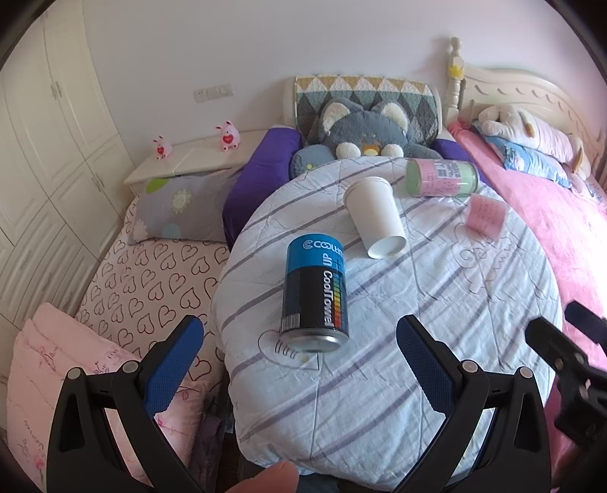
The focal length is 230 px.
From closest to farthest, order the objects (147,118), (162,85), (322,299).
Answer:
(322,299)
(162,85)
(147,118)

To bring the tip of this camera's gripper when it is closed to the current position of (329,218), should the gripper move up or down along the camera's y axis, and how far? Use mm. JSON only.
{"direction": "up", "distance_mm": 83}

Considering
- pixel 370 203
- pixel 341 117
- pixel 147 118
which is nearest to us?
pixel 370 203

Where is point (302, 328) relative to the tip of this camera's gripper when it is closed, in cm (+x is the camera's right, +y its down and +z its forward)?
(0.4, 3.1, 5.8)

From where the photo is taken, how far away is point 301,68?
92.9 centimetres

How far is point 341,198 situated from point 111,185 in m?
1.83

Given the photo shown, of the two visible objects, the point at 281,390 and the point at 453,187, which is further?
the point at 453,187

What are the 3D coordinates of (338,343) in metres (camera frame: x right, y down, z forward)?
(0.035, 0.083, 0.195)

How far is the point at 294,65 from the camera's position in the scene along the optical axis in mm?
917

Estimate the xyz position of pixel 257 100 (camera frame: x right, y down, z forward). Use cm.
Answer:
(-23.1, -83.0, 109.7)

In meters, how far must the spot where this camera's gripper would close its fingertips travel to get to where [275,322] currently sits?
0.13

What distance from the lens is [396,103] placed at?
802 mm

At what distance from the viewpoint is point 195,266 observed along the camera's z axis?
882 millimetres

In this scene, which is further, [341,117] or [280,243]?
[341,117]

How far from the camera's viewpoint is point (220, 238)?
0.94 meters

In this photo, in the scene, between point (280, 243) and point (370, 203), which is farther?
point (280, 243)

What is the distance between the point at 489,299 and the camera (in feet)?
0.75

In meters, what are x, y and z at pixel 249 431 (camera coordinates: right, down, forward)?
(-0.060, 0.222, 0.218)

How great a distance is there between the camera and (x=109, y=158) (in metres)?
1.25

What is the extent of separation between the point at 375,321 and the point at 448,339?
0.09m

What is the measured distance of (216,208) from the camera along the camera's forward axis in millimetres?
906

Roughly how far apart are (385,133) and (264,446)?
100.1cm

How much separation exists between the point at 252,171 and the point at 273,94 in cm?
66.2

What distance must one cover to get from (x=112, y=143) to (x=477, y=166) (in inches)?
91.11

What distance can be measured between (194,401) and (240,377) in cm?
38.8

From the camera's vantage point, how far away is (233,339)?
24.7 centimetres

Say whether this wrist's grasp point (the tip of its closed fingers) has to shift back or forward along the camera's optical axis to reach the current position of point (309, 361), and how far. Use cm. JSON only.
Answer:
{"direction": "forward", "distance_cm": 9.1}
